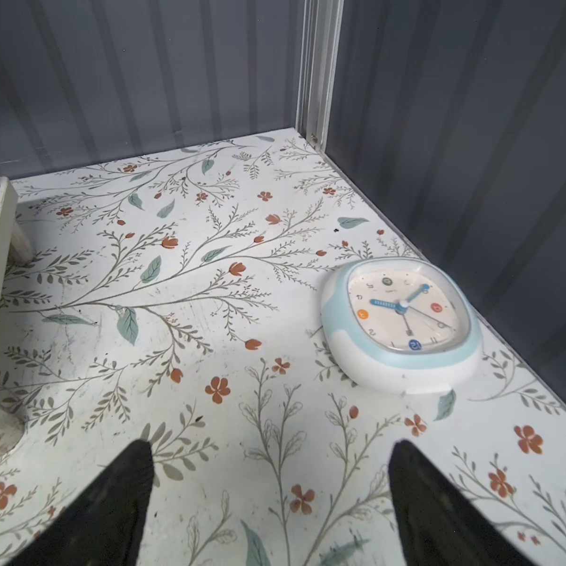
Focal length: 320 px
How far should I advance the hand so its fingertips are level with the small clock (millimeters)? Tell me briefly. -> The small clock: 121mm.
Would the gripper have to move left or right to meet the small clock? Tell me briefly. -> That's right.
